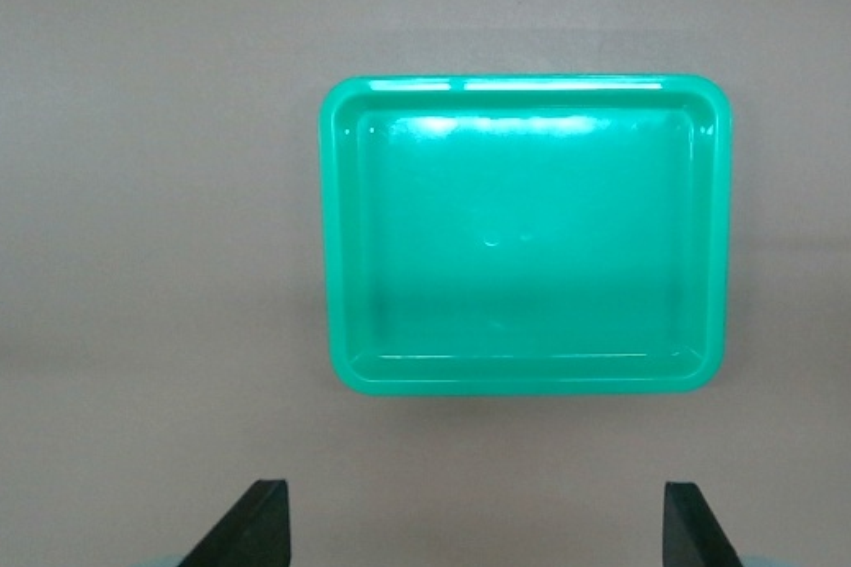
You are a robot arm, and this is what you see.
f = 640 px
Operator: Would you say the end effector should go up or down, in its camera view, to point directly at the green tray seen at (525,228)?
Robot: up
Operator: What's the z-distance of the green tray from the camera?
Robot: 21.6 in
Operator: Could you tell me how far to the left or right the green tray is from the fingers?
Robot: 0.6 in to the right
